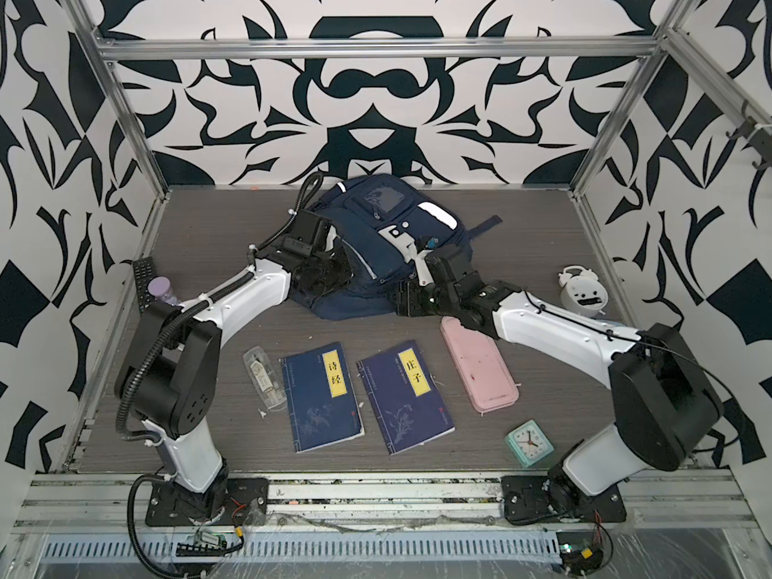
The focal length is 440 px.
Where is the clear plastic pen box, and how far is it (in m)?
(271, 390), 0.866 m
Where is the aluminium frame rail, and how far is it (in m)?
(60, 500), 0.770 m
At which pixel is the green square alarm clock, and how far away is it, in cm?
(528, 441), 80.4 cm
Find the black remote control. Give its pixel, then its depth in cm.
(144, 268), 104.0 cm
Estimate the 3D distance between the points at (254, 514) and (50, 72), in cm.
87.3
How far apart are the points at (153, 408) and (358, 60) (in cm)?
81.0
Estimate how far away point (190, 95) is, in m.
1.057
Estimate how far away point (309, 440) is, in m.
0.815
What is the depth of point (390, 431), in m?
0.827
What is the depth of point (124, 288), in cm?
109.1
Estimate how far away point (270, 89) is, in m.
1.056
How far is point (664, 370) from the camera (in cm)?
50.4
